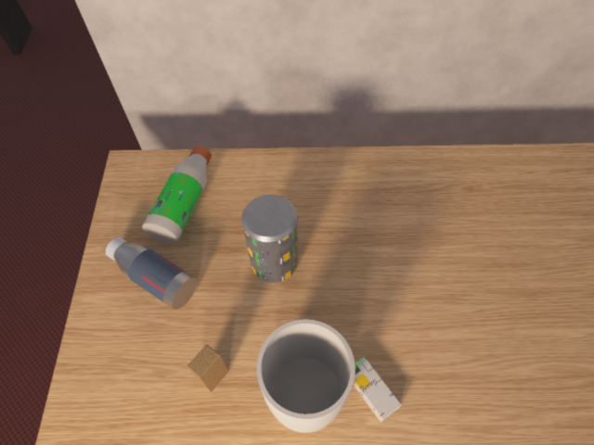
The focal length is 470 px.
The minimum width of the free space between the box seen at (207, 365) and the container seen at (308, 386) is 4.9 cm.
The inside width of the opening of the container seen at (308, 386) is 8.8 cm.
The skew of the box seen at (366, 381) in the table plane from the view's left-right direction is 55°.
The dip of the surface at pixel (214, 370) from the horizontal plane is 90°.
